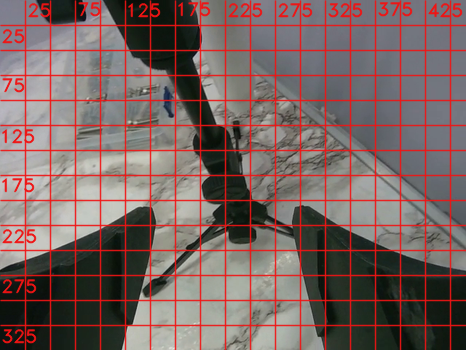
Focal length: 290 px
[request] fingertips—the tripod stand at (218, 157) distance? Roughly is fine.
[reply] approximately 3 centimeters
